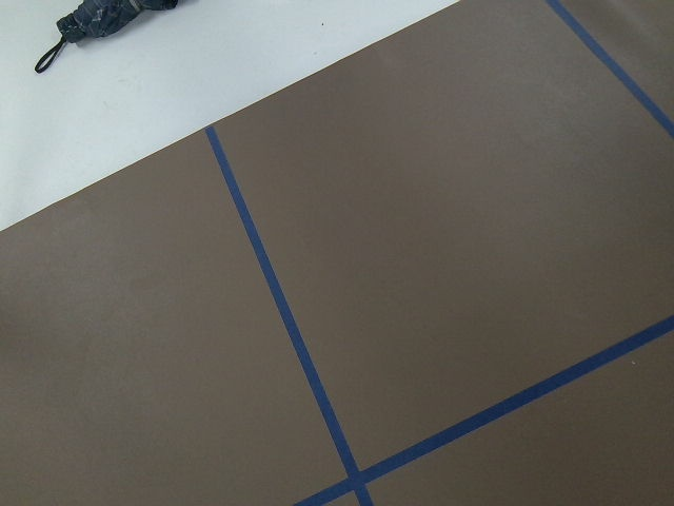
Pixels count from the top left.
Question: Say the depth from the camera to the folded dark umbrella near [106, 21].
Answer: The folded dark umbrella near [106, 21] lies at roughly 0.75 m from the camera.

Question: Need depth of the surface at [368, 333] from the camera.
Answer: The scene depth at the surface at [368, 333] is 0.44 m.

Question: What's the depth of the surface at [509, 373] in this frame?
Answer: The picture puts the surface at [509, 373] at a depth of 0.41 m.

